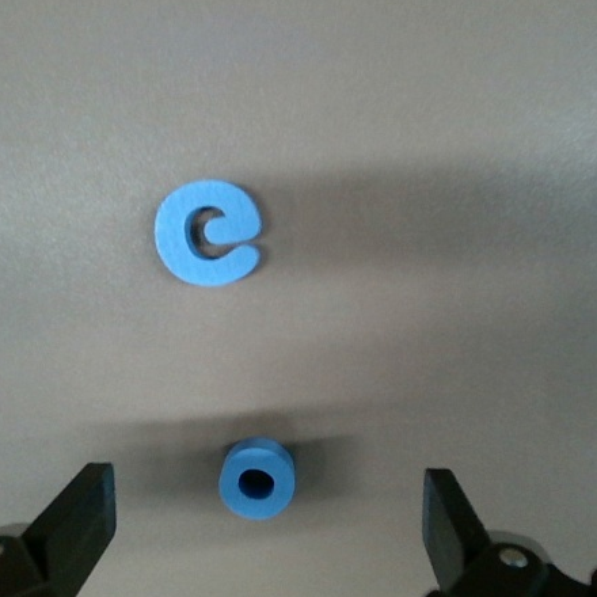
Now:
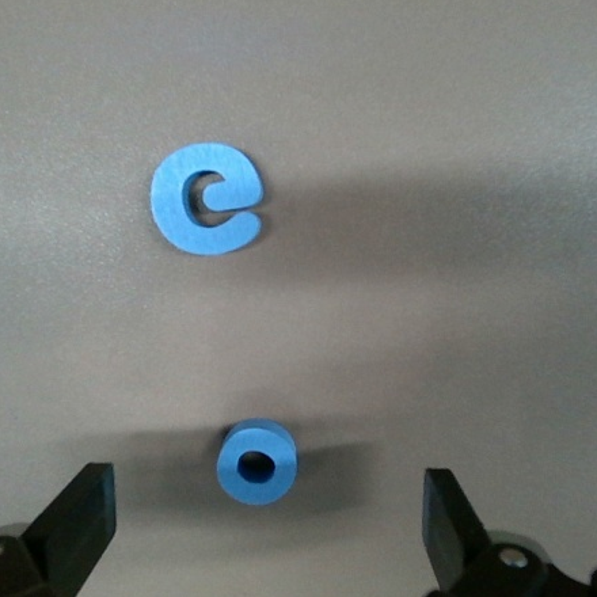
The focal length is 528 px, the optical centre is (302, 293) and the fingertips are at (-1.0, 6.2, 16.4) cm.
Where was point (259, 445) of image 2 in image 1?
[259, 464]
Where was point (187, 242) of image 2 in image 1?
[190, 273]
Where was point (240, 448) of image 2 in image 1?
[241, 466]
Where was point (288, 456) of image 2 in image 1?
[286, 473]
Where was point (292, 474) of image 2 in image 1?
[290, 489]
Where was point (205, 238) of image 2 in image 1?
[207, 269]
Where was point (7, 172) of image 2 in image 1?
[17, 207]
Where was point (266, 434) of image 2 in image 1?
[266, 454]
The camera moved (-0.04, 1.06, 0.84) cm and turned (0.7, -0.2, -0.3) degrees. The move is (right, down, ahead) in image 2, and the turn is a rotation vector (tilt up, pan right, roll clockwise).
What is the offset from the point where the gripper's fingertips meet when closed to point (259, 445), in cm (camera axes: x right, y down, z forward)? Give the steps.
In image 1: (259, 464)
Lens distortion: small
Corrected for the turn = (259, 464) rotated by (-0.7, 0.2, 0.3) degrees = (260, 471)
Shift in y = 471 − 445 = 26 px
Pixels from centre = 471 − 293 = 178 px
Depth = (focal length × move down − pixels from centre × move ahead) ÷ shift = (528 × 1.06 − 178 × 0.84) ÷ 26 = (559.68 − 149.52) ÷ 26 = 410.16 ÷ 26 = 15.8 cm
Right of the camera = (x − centre x) × depth ÷ focal length = (259 − 302) × 15.8 ÷ 528 = -1.3 cm
Down from the camera = (y − centre y) × depth ÷ focal length = (445 − 293) × 15.8 ÷ 528 = 4.5 cm
Offset = (right, down, depth) − fingertips = (-1.3, 4.5, 15.8) − (-1.0, 6.2, 16.4) = (-0.3, -1.7, -0.6) cm
Between the fingers? maybe
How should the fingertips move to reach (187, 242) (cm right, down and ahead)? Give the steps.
In image 1: (190, 273)
Lens distortion: small
Corrected for the turn = (190, 273) rotated by (-0.7, 0.2, 0.3) degrees = (192, 279)
Shift in y = 279 − 242 = 37 px
Pixels from centre = 279 − 293 = -14 px
Depth = (focal length × move down − pixels from centre × move ahead) ÷ shift = (528 × 1.06 − (-14) × 0.84) ÷ 37 = (559.68 − (-11.76)) ÷ 37 = 571.44 ÷ 37 = 15.4 cm
Right of the camera = (x − centre x) × depth ÷ focal length = (187 − 302) × 15.4 ÷ 528 = -3.4 cm
Down from the camera = (y − centre y) × depth ÷ focal length = (242 − 293) × 15.4 ÷ 528 = -1.5 cm
Offset = (right, down, depth) − fingertips = (-3.4, -1.5, 15.4) − (-1.0, 6.2, 16.4) = (-2.4, -7.7, -1.0) cm
Between the fingers? no
